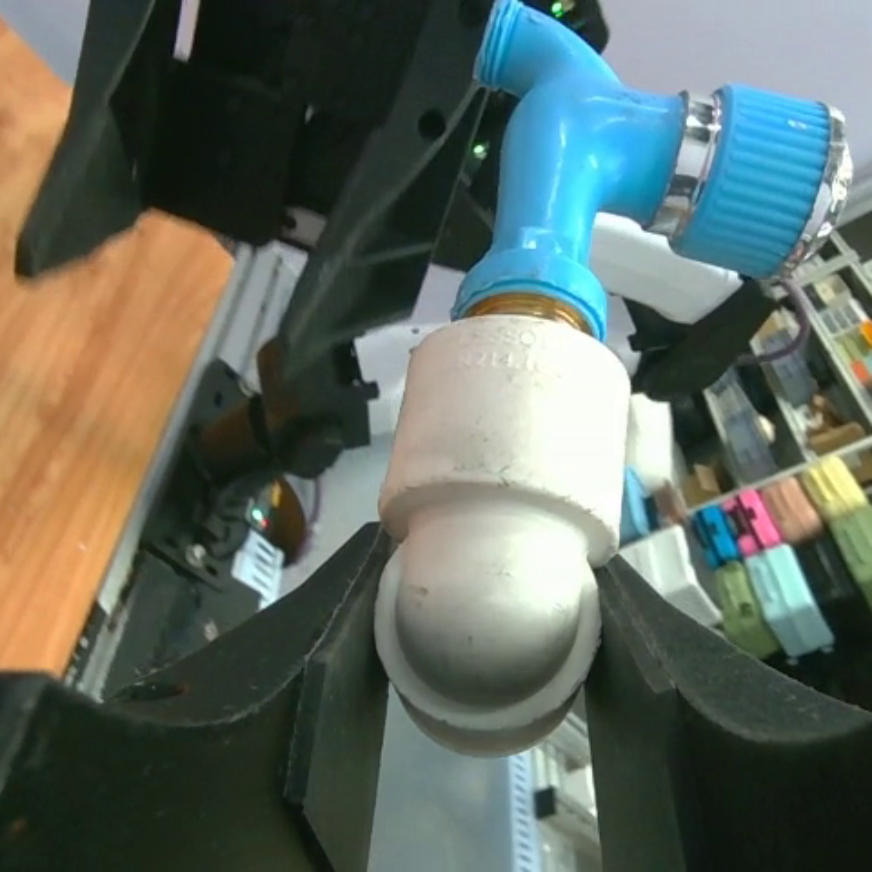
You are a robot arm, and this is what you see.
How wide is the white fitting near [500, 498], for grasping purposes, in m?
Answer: 0.03 m.
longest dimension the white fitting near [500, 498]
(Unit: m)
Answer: 0.06 m.
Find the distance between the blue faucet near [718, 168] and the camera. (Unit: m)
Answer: 0.16 m.
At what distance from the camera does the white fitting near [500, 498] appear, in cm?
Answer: 11 cm.
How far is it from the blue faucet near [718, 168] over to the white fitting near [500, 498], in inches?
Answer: 4 in.
